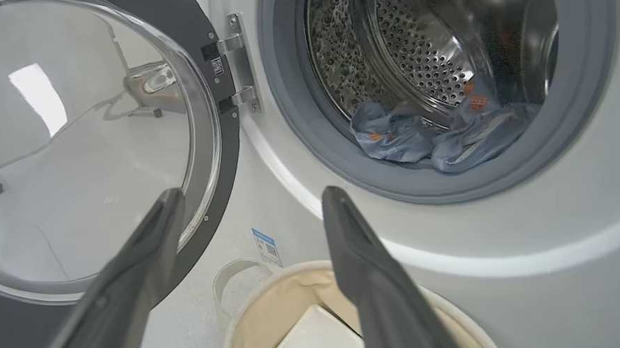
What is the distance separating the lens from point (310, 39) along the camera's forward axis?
49.0cm

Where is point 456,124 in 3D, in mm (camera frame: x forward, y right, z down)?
(483, 189, -66)

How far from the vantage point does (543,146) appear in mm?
307

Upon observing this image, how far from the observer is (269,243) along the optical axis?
684 millimetres

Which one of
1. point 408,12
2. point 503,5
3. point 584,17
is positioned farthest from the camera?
point 408,12

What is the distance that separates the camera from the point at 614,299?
0.32 metres

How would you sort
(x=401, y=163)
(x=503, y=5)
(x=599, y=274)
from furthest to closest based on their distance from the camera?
1. (x=503, y=5)
2. (x=401, y=163)
3. (x=599, y=274)

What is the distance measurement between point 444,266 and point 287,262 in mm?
318

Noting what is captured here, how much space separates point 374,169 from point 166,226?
1.344 feet

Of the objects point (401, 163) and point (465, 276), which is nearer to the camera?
point (465, 276)

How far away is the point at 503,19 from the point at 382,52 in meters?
0.22

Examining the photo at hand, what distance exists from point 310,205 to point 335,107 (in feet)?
0.50

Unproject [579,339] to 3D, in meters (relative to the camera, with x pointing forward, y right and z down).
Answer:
(0.359, 0.245, 0.151)

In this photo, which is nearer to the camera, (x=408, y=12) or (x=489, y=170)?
(x=489, y=170)

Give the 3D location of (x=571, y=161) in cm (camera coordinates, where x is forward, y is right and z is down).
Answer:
(30.5, 20.6, -1.1)

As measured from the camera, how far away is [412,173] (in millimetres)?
458

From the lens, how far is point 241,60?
0.47m

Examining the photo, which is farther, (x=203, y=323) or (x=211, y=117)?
(x=203, y=323)

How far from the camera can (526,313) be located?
1.250 feet

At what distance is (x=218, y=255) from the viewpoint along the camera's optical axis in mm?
825

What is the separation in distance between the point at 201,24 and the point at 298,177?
0.26 meters

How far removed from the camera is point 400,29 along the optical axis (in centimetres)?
70.8

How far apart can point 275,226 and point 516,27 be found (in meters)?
0.52
